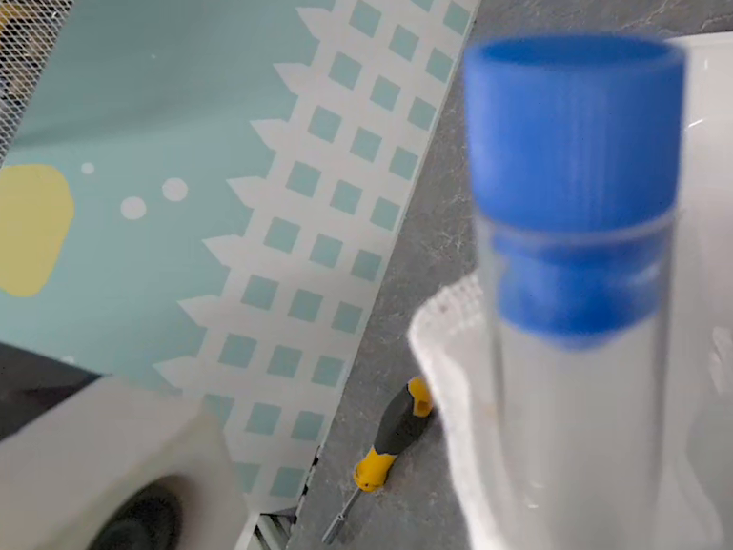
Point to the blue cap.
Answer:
(574, 125)

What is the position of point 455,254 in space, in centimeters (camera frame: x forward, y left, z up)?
(59.2, -8.3, 1.7)

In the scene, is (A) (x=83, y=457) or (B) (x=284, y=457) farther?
(B) (x=284, y=457)

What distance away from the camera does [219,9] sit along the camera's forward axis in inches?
27.08

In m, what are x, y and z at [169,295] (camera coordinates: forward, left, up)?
(0.718, 0.177, -0.017)

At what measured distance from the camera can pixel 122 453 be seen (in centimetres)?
11.1

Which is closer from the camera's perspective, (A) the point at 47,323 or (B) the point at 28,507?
(B) the point at 28,507

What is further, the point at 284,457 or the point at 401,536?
the point at 284,457

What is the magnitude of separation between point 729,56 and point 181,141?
0.534m

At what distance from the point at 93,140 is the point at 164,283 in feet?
0.444

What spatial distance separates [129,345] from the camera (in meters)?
0.712

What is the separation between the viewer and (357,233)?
30.51 inches

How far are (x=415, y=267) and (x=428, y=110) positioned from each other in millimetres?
220

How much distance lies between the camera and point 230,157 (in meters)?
0.715

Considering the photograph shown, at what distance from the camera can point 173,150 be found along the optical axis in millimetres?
696

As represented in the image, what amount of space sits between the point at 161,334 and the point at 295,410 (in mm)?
158

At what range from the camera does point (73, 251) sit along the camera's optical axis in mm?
684

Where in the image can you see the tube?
(579, 431)

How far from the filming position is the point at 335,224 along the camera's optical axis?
76.5cm
